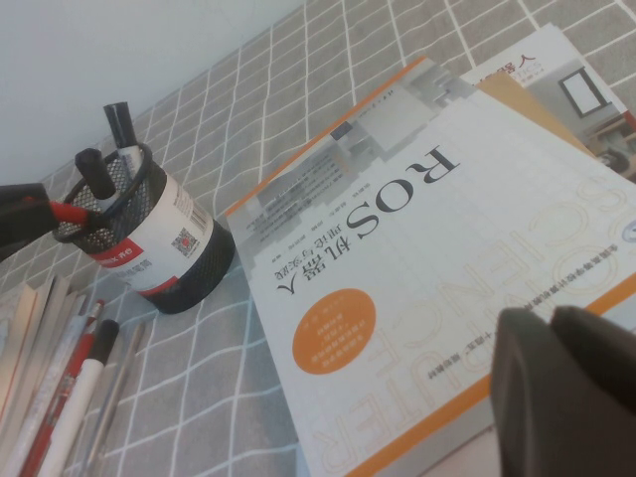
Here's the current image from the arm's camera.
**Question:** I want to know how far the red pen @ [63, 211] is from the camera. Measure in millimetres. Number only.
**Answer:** 390

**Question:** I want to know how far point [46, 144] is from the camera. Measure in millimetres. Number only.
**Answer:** 816

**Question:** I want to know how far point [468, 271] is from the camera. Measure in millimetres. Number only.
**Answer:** 271

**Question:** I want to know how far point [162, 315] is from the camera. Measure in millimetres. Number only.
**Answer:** 468

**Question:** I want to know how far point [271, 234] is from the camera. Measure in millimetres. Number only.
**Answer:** 395

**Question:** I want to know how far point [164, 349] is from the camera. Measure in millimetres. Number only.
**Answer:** 440

